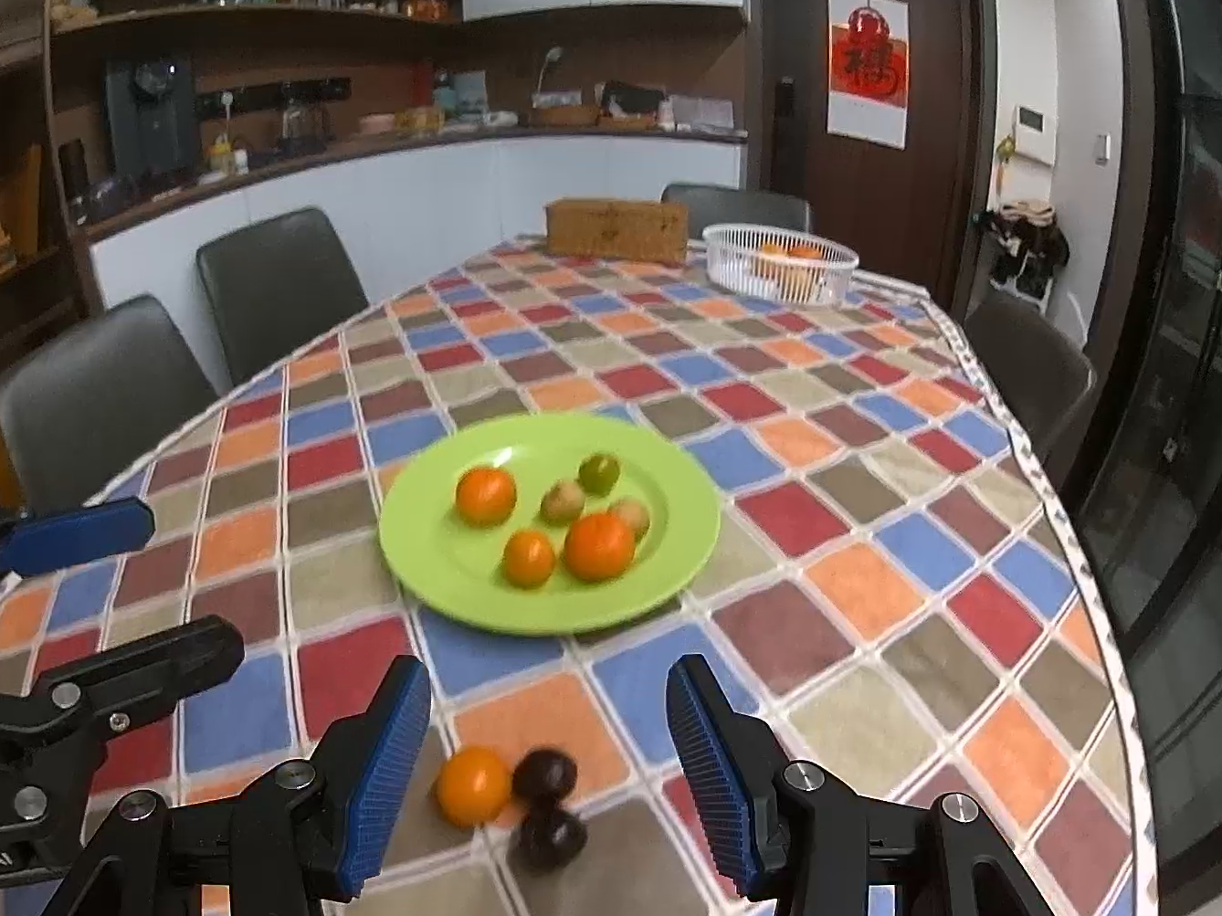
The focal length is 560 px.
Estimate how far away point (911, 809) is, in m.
0.07
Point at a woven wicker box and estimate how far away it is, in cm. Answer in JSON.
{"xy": [583, 226], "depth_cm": 91.2}
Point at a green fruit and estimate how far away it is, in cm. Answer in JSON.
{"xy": [603, 468], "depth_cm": 37.8}
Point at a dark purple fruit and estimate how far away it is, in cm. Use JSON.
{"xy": [547, 773], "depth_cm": 21.8}
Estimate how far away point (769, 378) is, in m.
0.54
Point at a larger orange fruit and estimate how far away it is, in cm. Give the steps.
Location: (597, 542)
Edges: (563, 547), (634, 547)
Apparent size = 634 - 563 = 71 px
True size: about 3.9 cm
Depth = focal length * true size / apparent size = 560 * 3.9 / 71 = 30.8 cm
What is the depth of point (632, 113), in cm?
167.3
